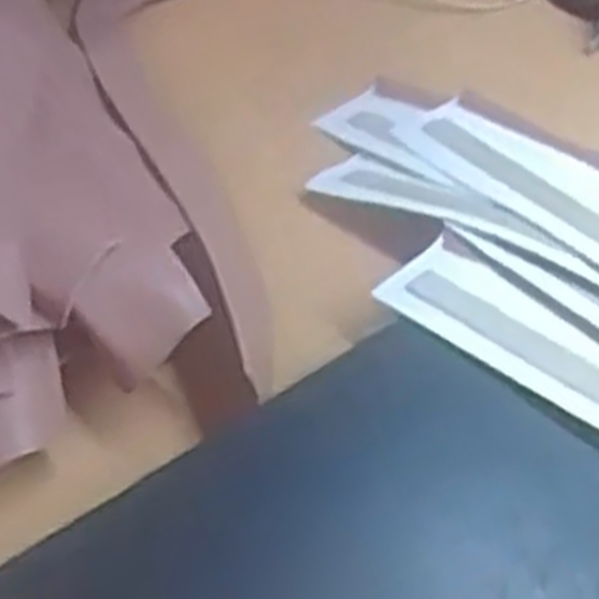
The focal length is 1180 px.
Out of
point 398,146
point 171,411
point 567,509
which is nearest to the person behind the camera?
point 567,509

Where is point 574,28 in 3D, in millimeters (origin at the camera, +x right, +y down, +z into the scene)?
(137, -134, 574)

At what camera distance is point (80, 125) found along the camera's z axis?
1.461 ft

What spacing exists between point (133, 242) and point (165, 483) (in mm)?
87

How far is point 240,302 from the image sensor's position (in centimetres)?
45.0

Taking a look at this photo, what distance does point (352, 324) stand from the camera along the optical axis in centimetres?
43.8

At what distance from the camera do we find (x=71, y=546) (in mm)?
376

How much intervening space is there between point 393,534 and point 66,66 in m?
0.23

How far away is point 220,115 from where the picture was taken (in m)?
0.54

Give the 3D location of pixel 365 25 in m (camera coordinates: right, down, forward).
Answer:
(0.033, -0.136, 0.576)

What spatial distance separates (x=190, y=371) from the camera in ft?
1.36

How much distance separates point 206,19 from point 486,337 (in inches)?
9.95

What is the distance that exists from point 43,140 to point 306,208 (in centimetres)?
11.8

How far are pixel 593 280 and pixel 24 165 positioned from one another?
209 mm

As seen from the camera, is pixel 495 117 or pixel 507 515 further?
pixel 495 117

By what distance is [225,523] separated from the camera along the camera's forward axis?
0.38 m

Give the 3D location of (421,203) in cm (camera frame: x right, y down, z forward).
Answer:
(4.9, -3.8, 46.9)

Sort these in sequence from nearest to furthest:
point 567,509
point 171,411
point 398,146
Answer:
1. point 567,509
2. point 171,411
3. point 398,146

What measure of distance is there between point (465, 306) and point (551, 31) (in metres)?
0.20

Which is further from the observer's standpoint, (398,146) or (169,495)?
(398,146)

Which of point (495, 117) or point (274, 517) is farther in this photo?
point (495, 117)

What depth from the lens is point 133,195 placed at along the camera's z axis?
1.428 feet

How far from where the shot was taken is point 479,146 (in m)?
0.49
